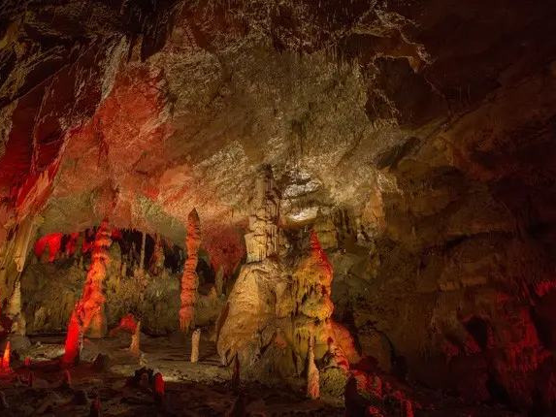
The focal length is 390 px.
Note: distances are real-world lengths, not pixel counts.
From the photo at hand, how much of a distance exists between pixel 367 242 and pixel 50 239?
52.6 feet

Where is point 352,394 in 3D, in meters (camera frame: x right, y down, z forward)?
(1.17, 2.92, 6.21)

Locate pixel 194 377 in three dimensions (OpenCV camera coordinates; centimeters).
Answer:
(-229, 463, 1059)

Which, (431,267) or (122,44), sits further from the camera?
(431,267)

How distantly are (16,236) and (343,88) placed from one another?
9325mm

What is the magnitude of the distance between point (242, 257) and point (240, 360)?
293 inches

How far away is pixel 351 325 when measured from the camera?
1408 cm

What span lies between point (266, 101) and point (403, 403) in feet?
26.2

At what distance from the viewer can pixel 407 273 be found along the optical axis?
526 inches

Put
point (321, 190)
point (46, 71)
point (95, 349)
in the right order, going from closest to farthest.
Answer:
point (46, 71) < point (95, 349) < point (321, 190)

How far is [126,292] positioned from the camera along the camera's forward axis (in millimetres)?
18911

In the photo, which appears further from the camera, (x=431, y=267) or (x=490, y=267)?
(x=431, y=267)

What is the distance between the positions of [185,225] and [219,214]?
189 centimetres

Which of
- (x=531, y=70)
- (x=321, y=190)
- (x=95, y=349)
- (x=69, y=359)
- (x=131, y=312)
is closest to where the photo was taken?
(x=531, y=70)

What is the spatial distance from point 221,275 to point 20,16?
16.8m

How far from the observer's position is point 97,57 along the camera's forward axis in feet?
21.0

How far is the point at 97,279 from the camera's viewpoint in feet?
44.7

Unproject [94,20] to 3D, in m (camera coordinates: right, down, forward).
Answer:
(-2.56, -2.61, 5.32)

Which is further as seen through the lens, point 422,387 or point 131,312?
point 131,312

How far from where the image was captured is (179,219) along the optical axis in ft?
54.0

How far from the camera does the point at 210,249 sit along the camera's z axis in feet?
61.5

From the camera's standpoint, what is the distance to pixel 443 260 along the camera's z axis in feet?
39.3

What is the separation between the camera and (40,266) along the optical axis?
18.4 m
